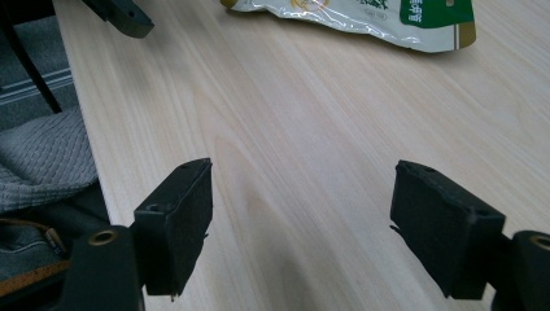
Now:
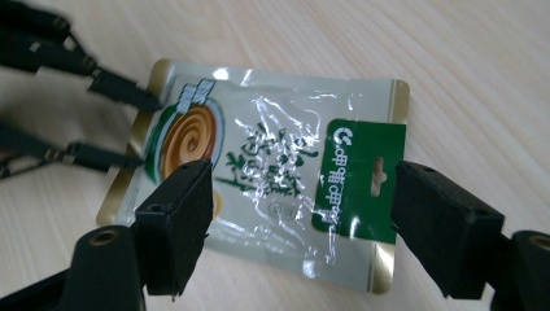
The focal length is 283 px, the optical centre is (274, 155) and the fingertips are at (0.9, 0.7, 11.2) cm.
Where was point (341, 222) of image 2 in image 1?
[424, 22]
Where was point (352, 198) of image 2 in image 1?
[432, 7]
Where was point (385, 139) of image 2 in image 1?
out of view
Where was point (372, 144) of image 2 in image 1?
out of view
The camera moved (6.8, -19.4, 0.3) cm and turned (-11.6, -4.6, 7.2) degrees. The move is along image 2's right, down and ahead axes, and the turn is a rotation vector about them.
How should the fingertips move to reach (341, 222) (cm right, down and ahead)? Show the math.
In image 1: (424, 22)
Lens distortion: small
Without the rotation = (424, 22) rotated by (11.6, 4.6, -7.2) degrees = (453, -90)
Shift in y = -90 - 222 = -312 px
Pixels from centre = -90 - 155 = -245 px
Depth = (focal length × move down - pixels from centre × move ahead) / shift = (283 × (-19.4) - (-245) × 0.3) / (-312) = (-5490.2 - (-73.5)) / (-312) = -5416.7 / (-312) = 17.4 cm
Right of the camera = (x - centre x) × depth / focal length = (341 - 274) × 17.4 / 283 = 4.1 cm
Down from the camera = (y - centre y) × depth / focal length = (222 - 155) × 17.4 / 283 = 4.1 cm
Offset = (right, down, depth) - fingertips = (4.1, 4.1, 17.4) - (0.9, 0.7, 11.2) = (3.2, 3.4, 6.2) cm
Would the fingertips close on that exact spot? no
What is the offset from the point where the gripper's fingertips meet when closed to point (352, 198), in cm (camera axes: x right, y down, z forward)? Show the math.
In image 1: (432, 7)
Lens distortion: small
Without the rotation = (432, 7) rotated by (11.6, 4.6, -7.2) degrees = (463, -113)
Shift in y = -113 - 198 = -311 px
Pixels from centre = -113 - 155 = -268 px
Depth = (focal length × move down - pixels from centre × move ahead) / shift = (283 × (-19.4) - (-268) × 0.3) / (-311) = (-5490.2 - (-80.4)) / (-311) = -5409.8 / (-311) = 17.4 cm
Right of the camera = (x - centre x) × depth / focal length = (352 - 274) × 17.4 / 283 = 4.8 cm
Down from the camera = (y - centre y) × depth / focal length = (198 - 155) × 17.4 / 283 = 2.6 cm
Offset = (right, down, depth) - fingertips = (4.8, 2.6, 17.4) - (0.9, 0.7, 11.2) = (3.9, 1.9, 6.2) cm
Would the fingertips close on that exact spot? no
